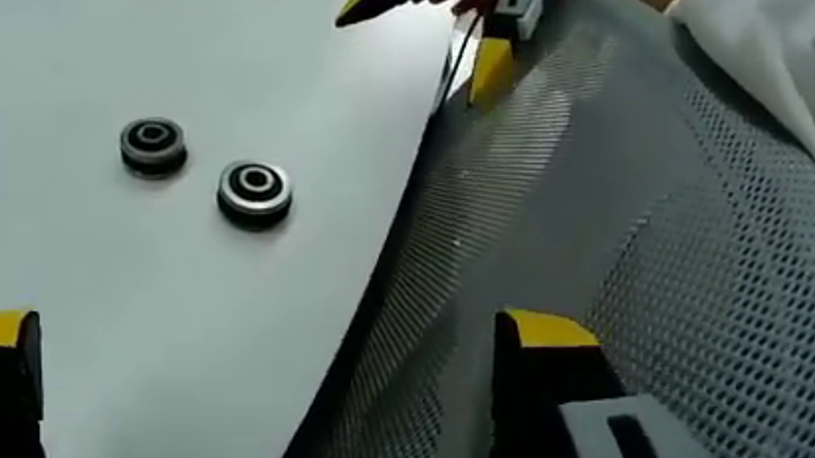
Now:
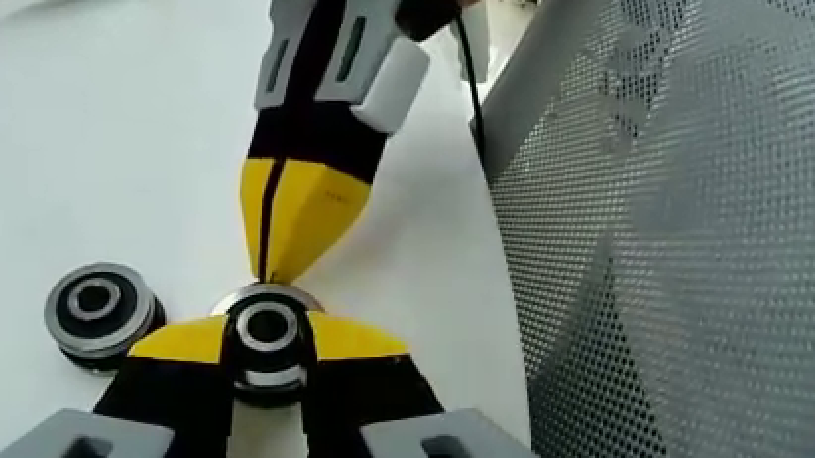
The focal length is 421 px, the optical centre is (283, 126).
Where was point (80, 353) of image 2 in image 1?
[137, 159]
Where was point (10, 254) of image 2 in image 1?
[97, 106]
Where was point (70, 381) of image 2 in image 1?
[121, 177]
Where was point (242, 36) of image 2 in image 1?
[296, 1]
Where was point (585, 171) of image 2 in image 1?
[486, 158]
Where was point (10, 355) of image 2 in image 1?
[87, 159]
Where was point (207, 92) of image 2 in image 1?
[255, 36]
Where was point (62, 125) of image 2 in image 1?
[145, 34]
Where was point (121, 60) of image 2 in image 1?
out of view
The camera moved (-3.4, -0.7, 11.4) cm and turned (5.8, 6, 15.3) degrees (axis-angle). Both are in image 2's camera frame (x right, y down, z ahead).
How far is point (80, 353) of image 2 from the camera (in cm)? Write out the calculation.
In image 1: (137, 159)
Lens distortion: too large to triangulate
Depth ≈ 11.2 cm
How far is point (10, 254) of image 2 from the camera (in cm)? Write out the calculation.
In image 1: (97, 106)
Lens distortion: too large to triangulate
Depth ≈ 16.8 cm
